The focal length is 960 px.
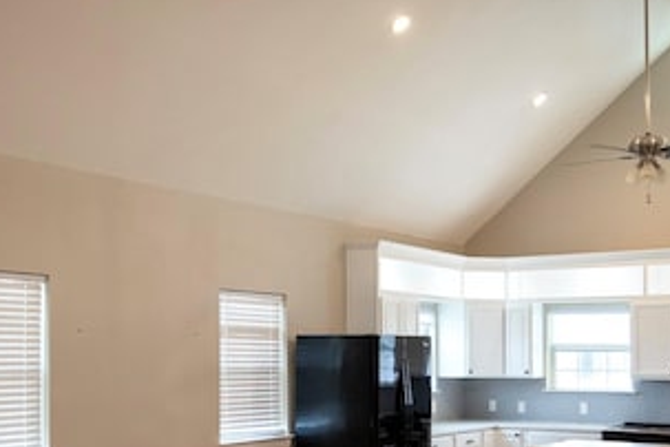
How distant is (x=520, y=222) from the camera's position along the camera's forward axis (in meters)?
10.0

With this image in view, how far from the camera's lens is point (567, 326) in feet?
31.3

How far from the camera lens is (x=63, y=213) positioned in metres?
5.78

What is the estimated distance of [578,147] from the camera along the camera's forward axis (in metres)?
9.81

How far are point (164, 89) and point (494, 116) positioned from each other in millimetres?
3544

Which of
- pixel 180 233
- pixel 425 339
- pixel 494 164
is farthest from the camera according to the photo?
pixel 494 164

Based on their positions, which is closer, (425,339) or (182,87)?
(182,87)

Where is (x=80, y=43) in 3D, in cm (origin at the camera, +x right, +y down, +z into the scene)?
(-136, -95, 515)

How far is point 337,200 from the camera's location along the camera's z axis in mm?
7974

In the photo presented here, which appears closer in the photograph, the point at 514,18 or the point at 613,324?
the point at 514,18

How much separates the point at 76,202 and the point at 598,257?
5228 millimetres

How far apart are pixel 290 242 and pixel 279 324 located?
26.0 inches

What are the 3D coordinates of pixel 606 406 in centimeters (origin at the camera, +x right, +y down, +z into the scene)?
(261, 176, 922)

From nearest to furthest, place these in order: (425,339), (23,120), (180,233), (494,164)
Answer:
(23,120) → (180,233) → (425,339) → (494,164)

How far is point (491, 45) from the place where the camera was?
7.41m

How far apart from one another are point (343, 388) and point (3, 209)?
9.65ft

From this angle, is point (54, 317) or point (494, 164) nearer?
point (54, 317)

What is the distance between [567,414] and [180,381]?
178 inches

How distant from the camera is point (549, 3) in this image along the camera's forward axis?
24.0 ft

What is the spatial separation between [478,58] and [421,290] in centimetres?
225

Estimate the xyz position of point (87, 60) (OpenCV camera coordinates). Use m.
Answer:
(-1.36, -0.88, 5.29)

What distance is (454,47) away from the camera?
7.14m

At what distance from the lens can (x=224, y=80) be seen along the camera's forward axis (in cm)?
603
